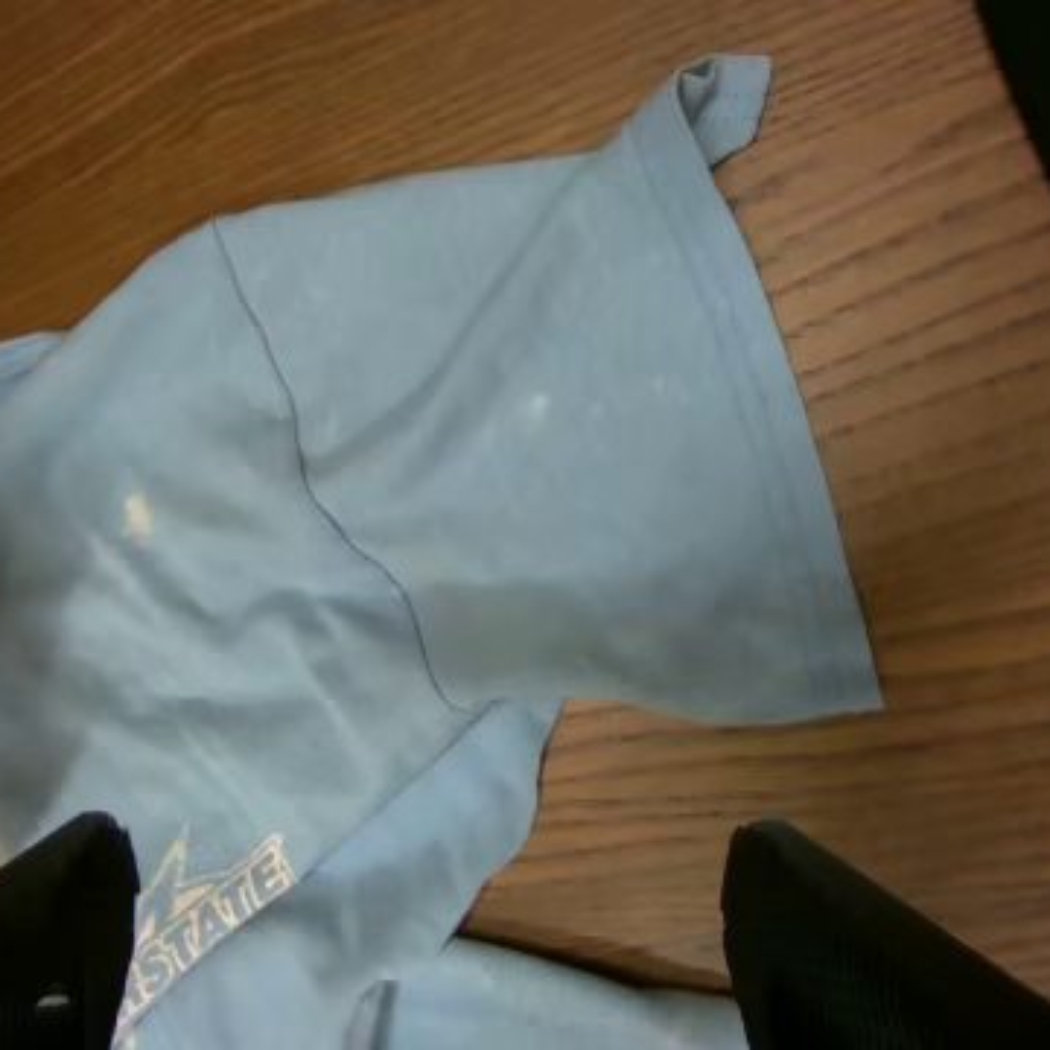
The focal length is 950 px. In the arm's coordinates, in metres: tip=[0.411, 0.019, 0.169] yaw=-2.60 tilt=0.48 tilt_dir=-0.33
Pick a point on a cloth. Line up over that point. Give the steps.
Cloth: pixel (392, 494)
Going straight down, the gripper lands at: (633, 607)
Gap right in the picture: about -0.072 m
Gap up in the picture: about 0.029 m
Picture right, in the arm's axes = (cos(yaw), sin(yaw)) = (cos(-2.60), sin(-2.60)) = (-0.857, -0.516)
Picture up, in the arm's axes = (-sin(yaw), cos(yaw)) = (0.516, -0.857)
Move = gap right * picture right + gap up * picture up = -0.072 * (-0.857, -0.516) + 0.029 * (0.516, -0.857) = (0.077, 0.012) m
Target = tip + move = (0.411, 0.019) + (0.077, 0.012) = (0.488, 0.031) m
Length of the move = sqrt(0.077^2 + 0.012^2) = 0.078 m
Lined up before the move (within 0.02 m)? 0.078 >= 0.02, so no
